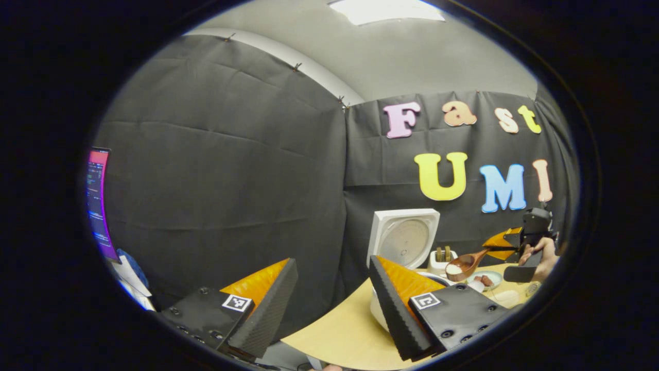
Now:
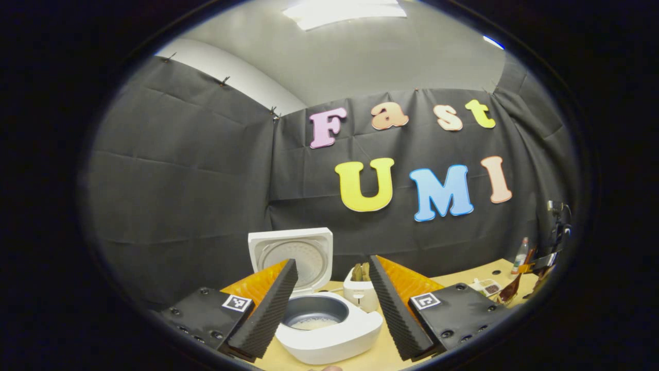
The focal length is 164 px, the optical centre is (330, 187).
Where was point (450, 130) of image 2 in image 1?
[509, 132]
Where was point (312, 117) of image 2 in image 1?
[385, 109]
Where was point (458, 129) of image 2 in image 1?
[516, 131]
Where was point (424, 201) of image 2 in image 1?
[490, 195]
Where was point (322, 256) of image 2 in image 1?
[427, 236]
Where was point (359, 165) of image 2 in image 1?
[437, 157]
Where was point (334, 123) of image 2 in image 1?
[409, 116]
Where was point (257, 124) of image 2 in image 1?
[330, 111]
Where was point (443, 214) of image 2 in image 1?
[503, 208]
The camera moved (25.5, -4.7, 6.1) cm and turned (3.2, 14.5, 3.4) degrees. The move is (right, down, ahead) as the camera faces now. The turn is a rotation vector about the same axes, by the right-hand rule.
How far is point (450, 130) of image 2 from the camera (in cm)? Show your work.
Match in image 1: (509, 132)
Lens distortion: too large to triangulate
Depth by eye ≈ 73.8 cm
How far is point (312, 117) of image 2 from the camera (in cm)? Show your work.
Match in image 1: (385, 109)
Lens distortion: too large to triangulate
Depth by eye ≈ 123.9 cm
